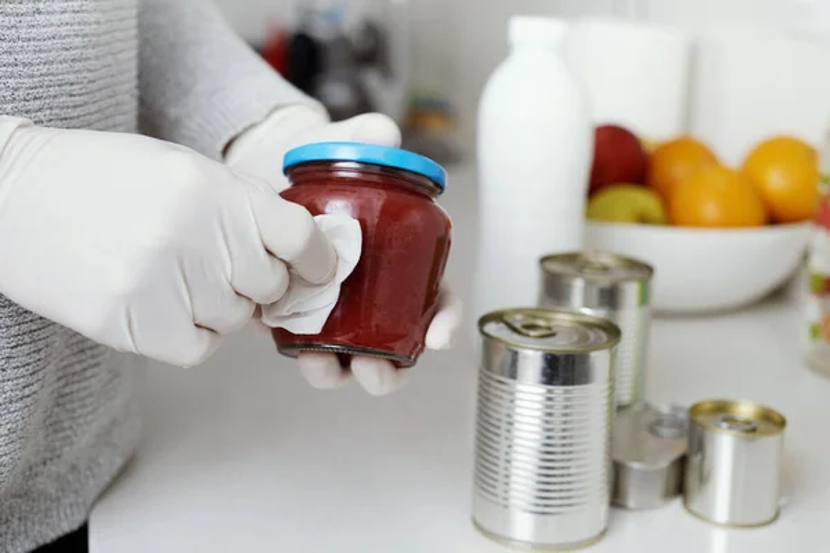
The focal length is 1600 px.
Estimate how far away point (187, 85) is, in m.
0.995
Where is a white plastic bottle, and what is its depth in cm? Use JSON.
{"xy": [529, 163], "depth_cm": 109.6}
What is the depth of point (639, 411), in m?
0.994
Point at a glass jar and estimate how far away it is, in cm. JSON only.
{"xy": [386, 245], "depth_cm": 82.0}
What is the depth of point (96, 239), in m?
0.766
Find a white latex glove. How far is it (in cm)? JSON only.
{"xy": [267, 166], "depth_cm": 97.9}
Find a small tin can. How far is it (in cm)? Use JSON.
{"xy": [545, 427], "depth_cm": 85.3}
